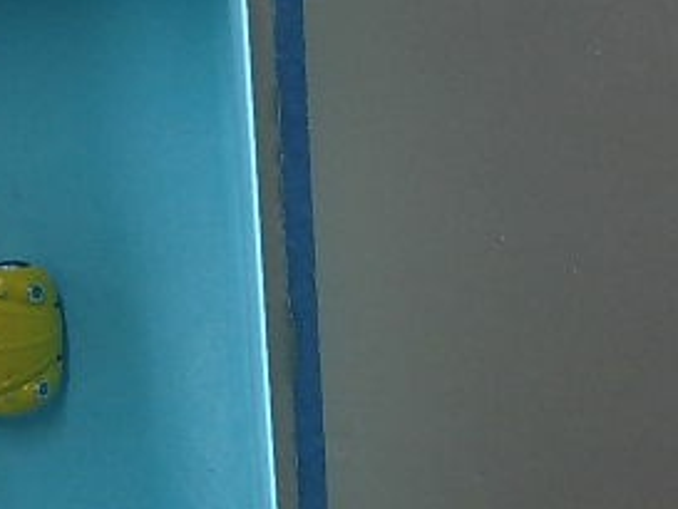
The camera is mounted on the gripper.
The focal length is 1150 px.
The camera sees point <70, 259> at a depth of 38.6 cm.
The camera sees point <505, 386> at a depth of 39.7 cm.
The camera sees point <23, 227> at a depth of 38.3 cm.
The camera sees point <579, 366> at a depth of 39.6 cm.
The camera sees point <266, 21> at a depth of 37.3 cm.
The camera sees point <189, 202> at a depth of 38.3 cm.
